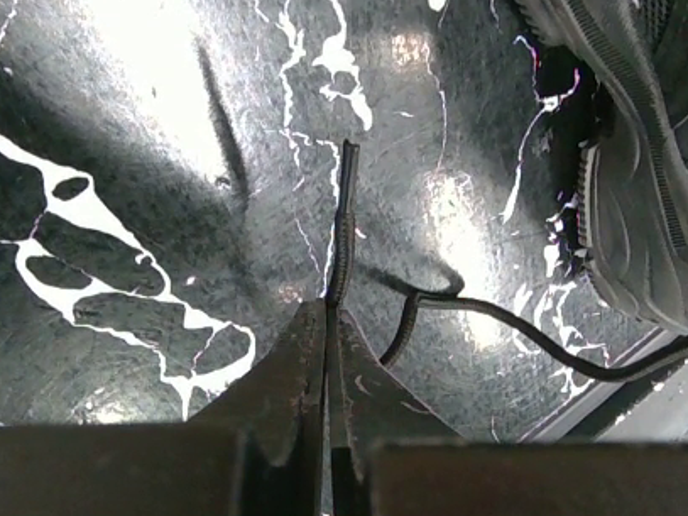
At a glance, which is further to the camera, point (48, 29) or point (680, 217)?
point (680, 217)

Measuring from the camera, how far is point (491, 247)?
0.706ft

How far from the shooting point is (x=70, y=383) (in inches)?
6.14

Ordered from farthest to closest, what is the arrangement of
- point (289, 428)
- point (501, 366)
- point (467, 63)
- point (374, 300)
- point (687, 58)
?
point (501, 366)
point (374, 300)
point (467, 63)
point (687, 58)
point (289, 428)

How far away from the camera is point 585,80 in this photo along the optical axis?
202mm

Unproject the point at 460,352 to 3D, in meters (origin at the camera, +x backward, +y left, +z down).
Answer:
(-0.233, -0.041, 0.033)

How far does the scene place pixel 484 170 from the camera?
0.647 ft

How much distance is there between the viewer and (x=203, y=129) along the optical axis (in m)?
0.14

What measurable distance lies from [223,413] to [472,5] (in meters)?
0.13

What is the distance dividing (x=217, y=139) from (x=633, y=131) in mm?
115

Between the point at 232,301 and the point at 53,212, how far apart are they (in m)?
0.05

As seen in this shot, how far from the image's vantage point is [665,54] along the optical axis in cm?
15.1

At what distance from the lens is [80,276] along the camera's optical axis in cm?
14.5

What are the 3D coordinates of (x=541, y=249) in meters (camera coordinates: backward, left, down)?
(-0.230, -0.069, -0.003)

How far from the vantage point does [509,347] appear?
0.25 metres

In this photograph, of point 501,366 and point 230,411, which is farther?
point 501,366

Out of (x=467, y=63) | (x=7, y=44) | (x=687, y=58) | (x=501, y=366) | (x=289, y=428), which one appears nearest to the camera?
(x=289, y=428)

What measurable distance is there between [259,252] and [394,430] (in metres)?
0.09

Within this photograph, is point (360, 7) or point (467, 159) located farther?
point (467, 159)

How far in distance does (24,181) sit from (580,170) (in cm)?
16.5

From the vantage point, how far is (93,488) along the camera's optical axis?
0.03 metres

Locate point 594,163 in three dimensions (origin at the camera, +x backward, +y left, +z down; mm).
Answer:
(-208, -79, -30)
